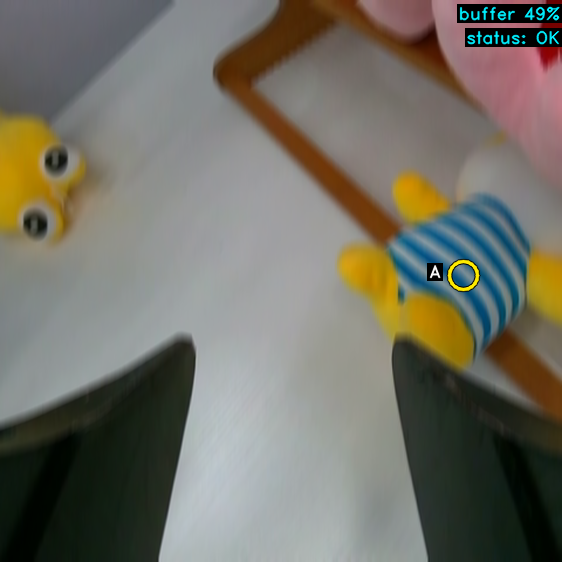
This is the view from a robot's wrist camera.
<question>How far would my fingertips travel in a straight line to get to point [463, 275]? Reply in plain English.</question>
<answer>About 4.6 in.</answer>
